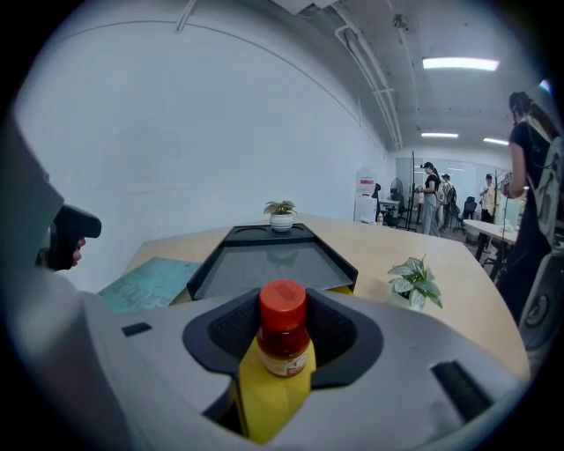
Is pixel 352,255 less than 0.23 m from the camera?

no

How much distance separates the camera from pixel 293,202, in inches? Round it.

~42 in

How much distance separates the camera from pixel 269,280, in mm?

~163 mm

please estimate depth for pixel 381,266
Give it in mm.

~277 mm

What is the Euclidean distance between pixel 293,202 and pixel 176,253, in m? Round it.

~0.86 m

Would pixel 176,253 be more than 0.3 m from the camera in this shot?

yes

